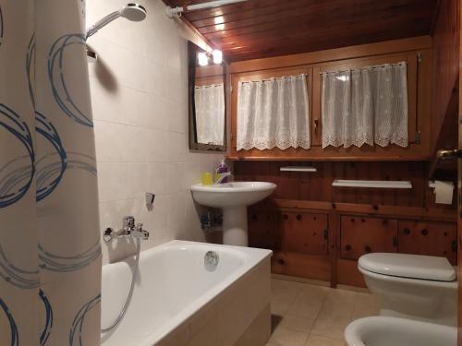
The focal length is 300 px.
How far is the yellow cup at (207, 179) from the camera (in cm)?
235.0
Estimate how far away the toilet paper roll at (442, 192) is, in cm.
200.4
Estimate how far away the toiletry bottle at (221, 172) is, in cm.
254.3
